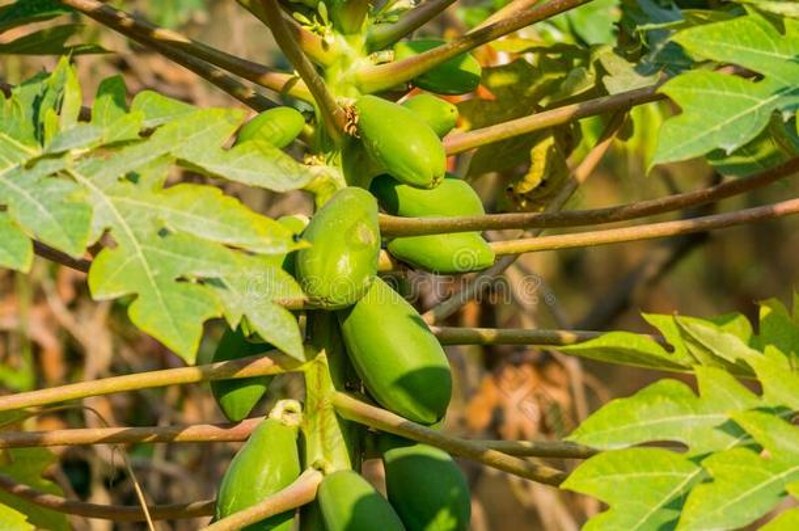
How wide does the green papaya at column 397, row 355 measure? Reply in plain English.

My estimate is 0.09m.

